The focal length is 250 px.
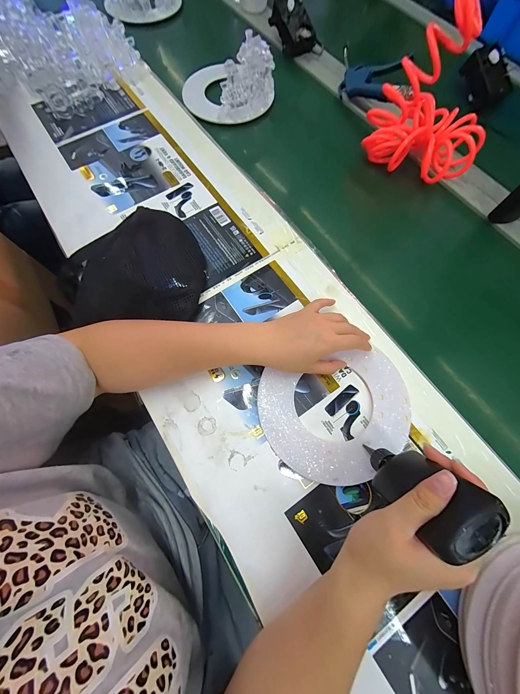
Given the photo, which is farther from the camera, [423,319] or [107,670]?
[423,319]

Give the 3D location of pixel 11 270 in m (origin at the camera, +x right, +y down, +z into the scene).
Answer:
(-0.414, -0.128, 0.418)

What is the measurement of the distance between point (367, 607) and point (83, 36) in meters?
0.959

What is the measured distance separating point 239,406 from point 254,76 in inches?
23.45

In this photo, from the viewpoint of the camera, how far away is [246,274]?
0.399m

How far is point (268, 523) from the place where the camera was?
0.295 metres

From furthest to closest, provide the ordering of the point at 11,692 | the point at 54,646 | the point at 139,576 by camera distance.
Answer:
the point at 139,576 → the point at 54,646 → the point at 11,692

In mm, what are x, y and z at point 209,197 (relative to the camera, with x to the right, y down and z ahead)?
(-90, -266, 447)

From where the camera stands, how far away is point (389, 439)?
311 millimetres

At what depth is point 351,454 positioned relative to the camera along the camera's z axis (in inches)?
12.16

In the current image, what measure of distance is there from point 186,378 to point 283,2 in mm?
834

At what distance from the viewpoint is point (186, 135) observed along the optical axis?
1.671 feet

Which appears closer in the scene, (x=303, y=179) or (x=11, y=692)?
(x=11, y=692)

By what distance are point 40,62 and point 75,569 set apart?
0.766 m

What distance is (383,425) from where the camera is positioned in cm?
31.9

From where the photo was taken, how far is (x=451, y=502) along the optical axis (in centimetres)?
18.2

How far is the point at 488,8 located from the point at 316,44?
46.8cm

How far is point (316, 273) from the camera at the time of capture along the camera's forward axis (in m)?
0.401

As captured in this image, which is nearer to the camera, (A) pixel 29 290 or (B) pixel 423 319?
(A) pixel 29 290

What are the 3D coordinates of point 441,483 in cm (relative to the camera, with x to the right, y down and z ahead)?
(13.4, 10.1, 18.6)

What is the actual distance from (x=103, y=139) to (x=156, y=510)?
27.07 inches

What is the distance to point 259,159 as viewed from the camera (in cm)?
56.3

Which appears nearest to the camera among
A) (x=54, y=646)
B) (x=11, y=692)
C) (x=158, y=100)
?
(x=11, y=692)
